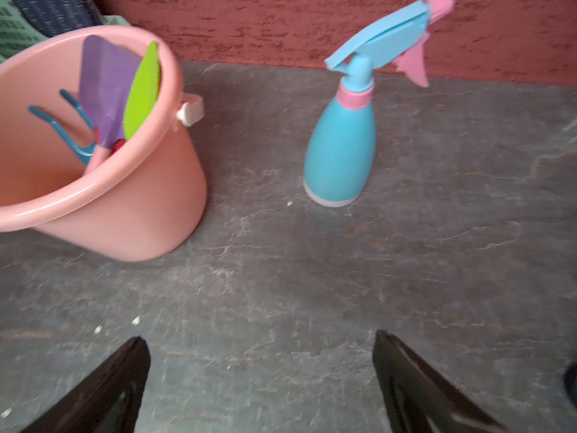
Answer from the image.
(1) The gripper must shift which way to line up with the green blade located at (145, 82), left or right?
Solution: Left, judging by the image.
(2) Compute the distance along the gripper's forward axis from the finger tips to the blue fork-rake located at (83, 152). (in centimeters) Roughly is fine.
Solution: About 23 centimeters along the axis.
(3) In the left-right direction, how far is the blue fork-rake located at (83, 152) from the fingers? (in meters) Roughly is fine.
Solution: 0.21 meters to the left, roughly.
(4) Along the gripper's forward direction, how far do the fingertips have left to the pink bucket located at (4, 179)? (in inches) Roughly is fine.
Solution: Still 6 inches.
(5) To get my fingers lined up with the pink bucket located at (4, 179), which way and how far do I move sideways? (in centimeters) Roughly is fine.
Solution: That's 25 centimeters to the left.
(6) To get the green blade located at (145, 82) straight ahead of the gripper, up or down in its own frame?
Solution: Move the gripper up.
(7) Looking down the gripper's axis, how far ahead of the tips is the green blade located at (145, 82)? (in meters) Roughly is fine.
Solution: 0.19 meters ahead.
